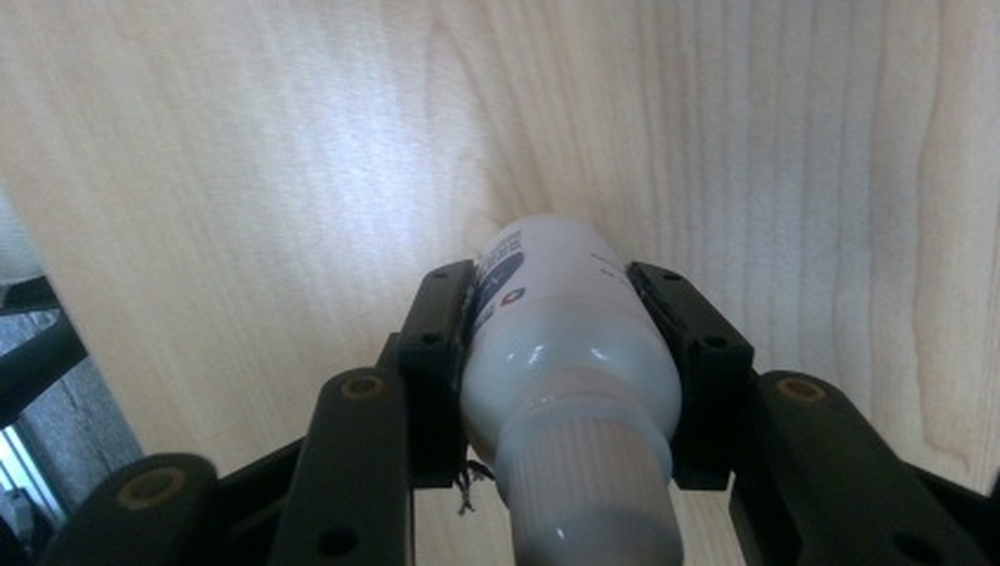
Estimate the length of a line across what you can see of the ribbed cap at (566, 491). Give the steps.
Real size ≈ 1.8 cm
Endpoints: (508, 491), (666, 491)
Size in the image = 666 - 508 = 158 px
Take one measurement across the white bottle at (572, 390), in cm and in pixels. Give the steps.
Real size ≈ 3.1 cm
Endpoints: (463, 390), (678, 390)
Size in the image = 678 - 463 = 215 px
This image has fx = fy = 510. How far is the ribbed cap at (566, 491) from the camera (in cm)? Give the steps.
Depth = focal length × real size / size in the image = 510 × 1.8 / 158 = 5.8 cm
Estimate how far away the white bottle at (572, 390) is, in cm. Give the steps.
Depth = focal length × real size / size in the image = 510 × 3.1 / 215 = 7.4 cm
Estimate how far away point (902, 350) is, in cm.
14.6
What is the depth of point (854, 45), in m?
0.119
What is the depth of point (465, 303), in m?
0.094
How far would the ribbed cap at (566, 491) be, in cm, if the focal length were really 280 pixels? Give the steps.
Depth = focal length × real size / size in the image = 280 × 1.8 / 158 = 3.2 cm
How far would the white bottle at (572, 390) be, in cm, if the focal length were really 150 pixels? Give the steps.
Depth = focal length × real size / size in the image = 150 × 3.1 / 215 = 2.2 cm
